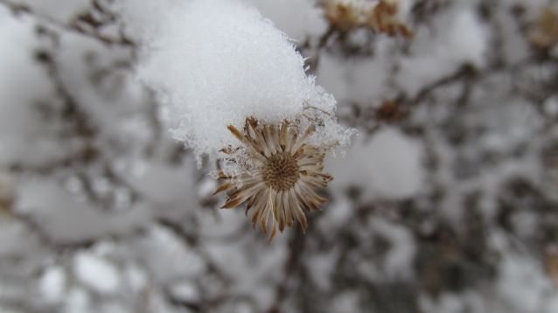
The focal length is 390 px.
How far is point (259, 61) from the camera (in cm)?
4.4
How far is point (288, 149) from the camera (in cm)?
4.9
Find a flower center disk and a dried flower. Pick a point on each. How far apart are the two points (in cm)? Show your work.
Flower center disk: pixel (281, 171), depth ≈ 5.0 cm
Dried flower: pixel (277, 175), depth ≈ 5.0 cm
Offset across the image ≈ 0.1 cm
Depth offset = 5.0 − 5.0 = 0.0 cm
Distance = √(offset across the image² + depth offset²) = √(0.1² + 0.0²) = 0.1 cm
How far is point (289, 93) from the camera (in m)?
0.04
